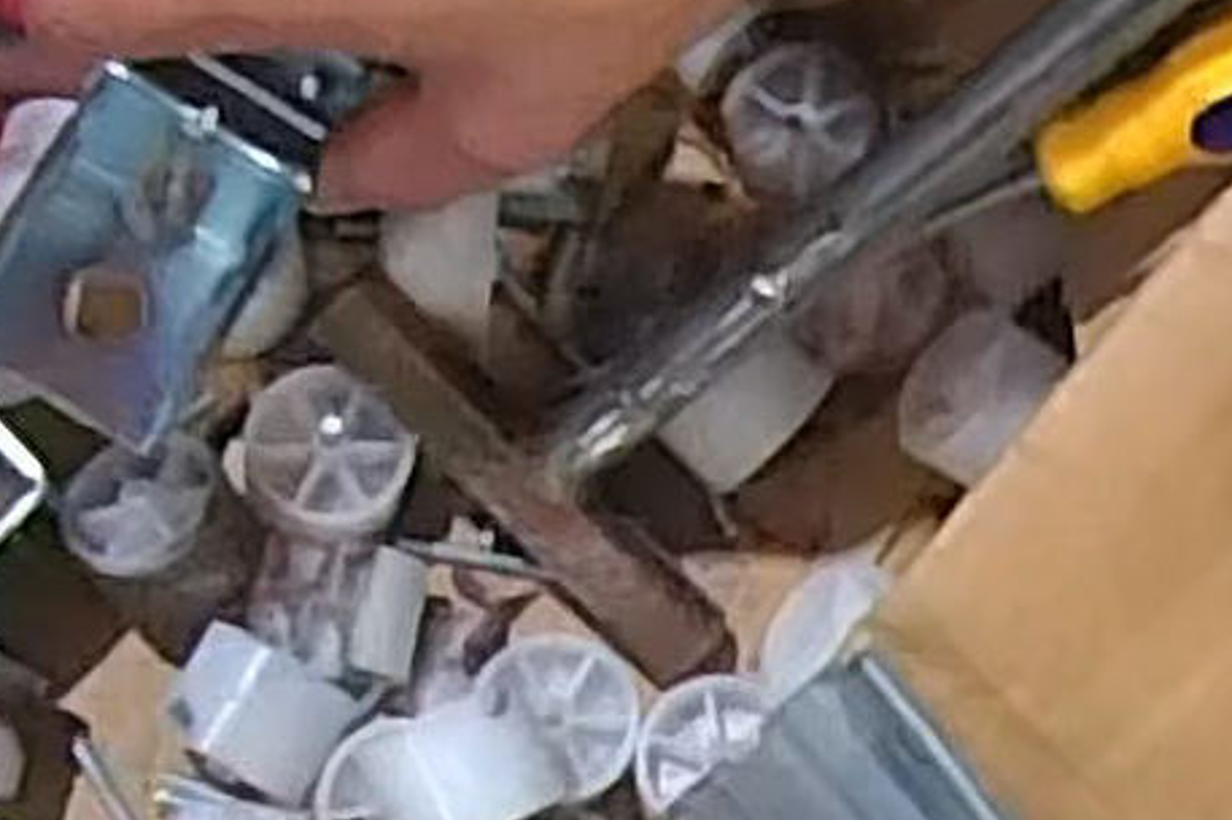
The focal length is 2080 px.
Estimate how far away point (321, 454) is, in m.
0.42
